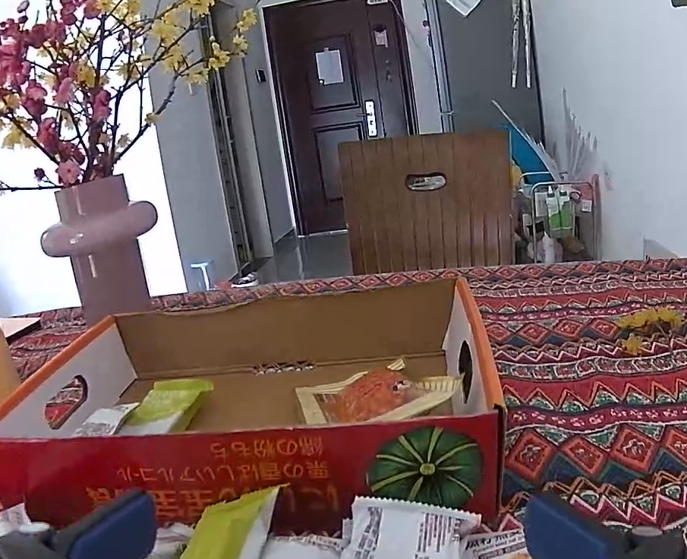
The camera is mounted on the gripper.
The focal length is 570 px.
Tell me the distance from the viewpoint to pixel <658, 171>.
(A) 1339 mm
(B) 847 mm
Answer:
A
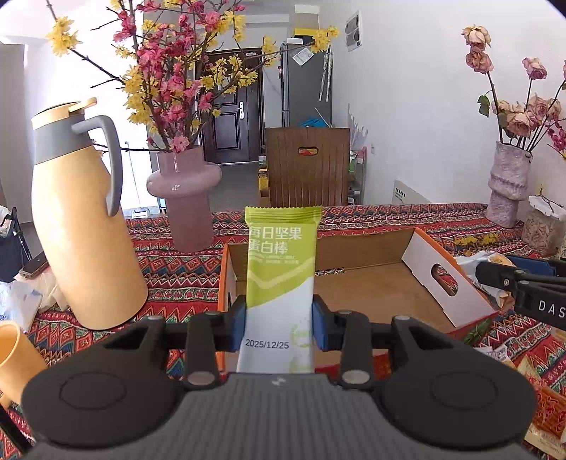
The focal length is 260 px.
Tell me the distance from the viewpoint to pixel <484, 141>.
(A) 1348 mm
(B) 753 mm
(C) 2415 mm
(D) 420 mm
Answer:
B
